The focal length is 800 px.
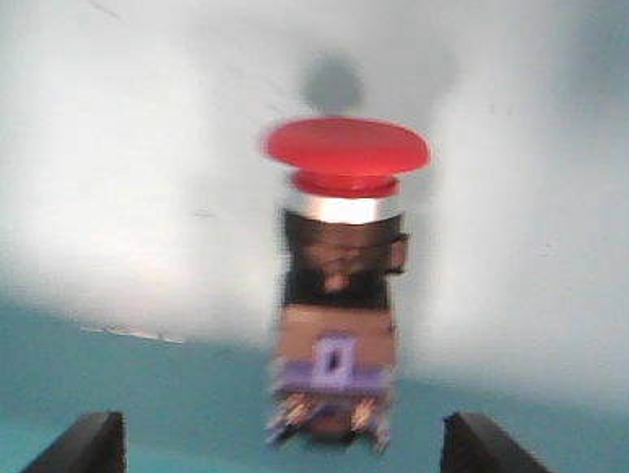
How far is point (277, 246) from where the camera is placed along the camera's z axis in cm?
22.6

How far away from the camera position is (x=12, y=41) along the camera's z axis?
211 millimetres

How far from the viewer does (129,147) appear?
0.718 feet

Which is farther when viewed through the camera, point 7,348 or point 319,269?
point 7,348

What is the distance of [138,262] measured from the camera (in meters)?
0.227

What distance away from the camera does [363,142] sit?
176 mm

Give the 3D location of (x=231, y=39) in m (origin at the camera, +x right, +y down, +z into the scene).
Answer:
(-0.022, -0.051, 0.211)

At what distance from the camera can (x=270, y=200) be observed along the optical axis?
0.223 meters

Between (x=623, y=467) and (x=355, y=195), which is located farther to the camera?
(x=623, y=467)

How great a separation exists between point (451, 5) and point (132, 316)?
121 mm

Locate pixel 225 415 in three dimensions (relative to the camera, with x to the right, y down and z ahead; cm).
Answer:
(-2.7, 5.4, 23.7)

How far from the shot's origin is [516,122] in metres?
0.216

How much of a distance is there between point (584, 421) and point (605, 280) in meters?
0.043

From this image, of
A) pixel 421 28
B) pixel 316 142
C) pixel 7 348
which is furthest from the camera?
pixel 7 348

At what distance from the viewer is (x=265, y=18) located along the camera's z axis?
0.688 feet

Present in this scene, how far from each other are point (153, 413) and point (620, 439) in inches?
5.41

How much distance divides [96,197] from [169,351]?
1.95 inches

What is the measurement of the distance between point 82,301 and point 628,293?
0.505 ft

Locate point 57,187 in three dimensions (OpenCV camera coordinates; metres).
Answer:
(-0.071, -0.014, 0.221)

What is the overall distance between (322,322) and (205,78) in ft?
0.244

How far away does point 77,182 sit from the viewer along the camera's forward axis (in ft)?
0.726

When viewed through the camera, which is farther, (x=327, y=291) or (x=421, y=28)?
(x=421, y=28)

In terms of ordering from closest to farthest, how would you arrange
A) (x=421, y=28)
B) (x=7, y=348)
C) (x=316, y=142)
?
(x=316, y=142)
(x=421, y=28)
(x=7, y=348)
